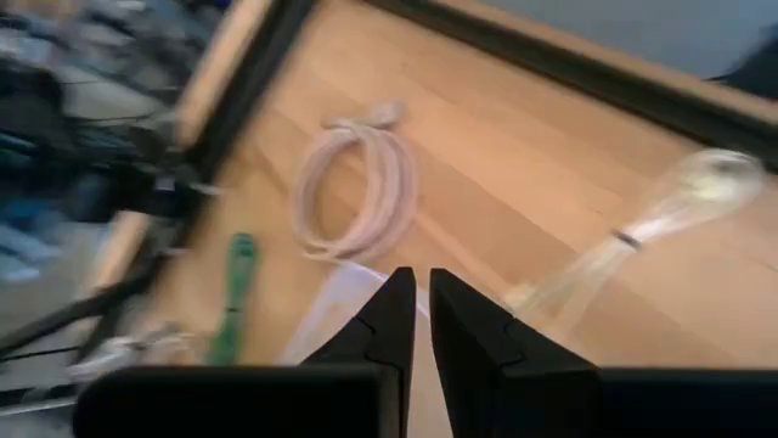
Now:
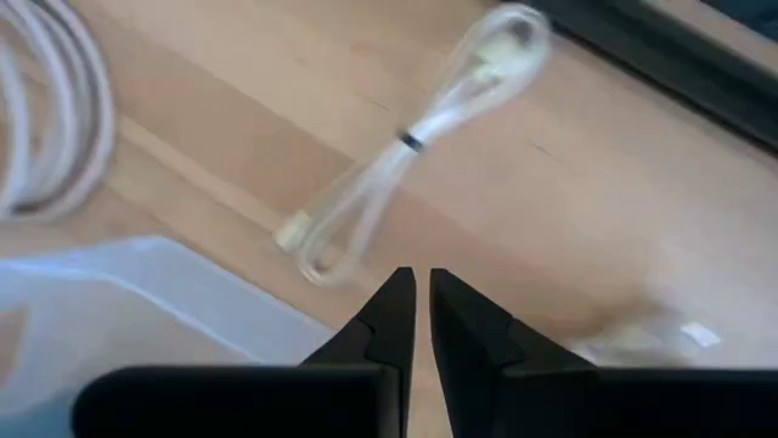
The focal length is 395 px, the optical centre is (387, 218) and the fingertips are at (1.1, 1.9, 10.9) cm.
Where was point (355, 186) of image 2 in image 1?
[575, 270]
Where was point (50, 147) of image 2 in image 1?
[369, 221]
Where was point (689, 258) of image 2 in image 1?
out of view
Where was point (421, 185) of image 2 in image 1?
[634, 275]
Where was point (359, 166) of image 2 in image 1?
[579, 254]
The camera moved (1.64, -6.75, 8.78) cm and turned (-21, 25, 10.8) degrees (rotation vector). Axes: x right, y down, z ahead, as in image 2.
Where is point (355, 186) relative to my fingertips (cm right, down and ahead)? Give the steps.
In image 1: (575, 270)
Lens distortion: small
Without the rotation = (575, 270) rotated by (21, -25, -10.8) degrees = (384, 105)
Disparity in y = 105 - 186 = -81 px
Pixels from centre = 105 - 218 = -113 px
Depth = (focal length * move down - pixels from centre * move ahead) / disparity = (395 * (-6.75) - (-113) * 8.78) / (-81) = (-2666.25 - (-992.14)) / (-81) = -1674.11 / (-81) = 20.7 cm
Right of the camera = (x - centre x) * depth / focal length = (355 - 387) * 20.7 / 395 = -1.7 cm
Down from the camera = (y - centre y) * depth / focal length = (186 - 218) * 20.7 / 395 = -1.7 cm
Offset = (right, down, depth) - fingertips = (-1.7, -1.7, 20.7) - (1.1, 1.9, 10.9) = (-2.8, -3.6, 9.8) cm
Would closing now pinch that exact spot? no
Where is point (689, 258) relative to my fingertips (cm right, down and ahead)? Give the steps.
In image 1: out of view, so can't triangulate
Depth by eye: about 18.8 cm
Right of the camera: about 14.6 cm
Down from the camera: about 1.9 cm
Offset = (right, down, depth) - fingertips = (14.6, 1.9, 18.8) - (1.1, 1.9, 10.9) = (13.5, 0.0, 7.9) cm
Would closing now pinch that exact spot? no
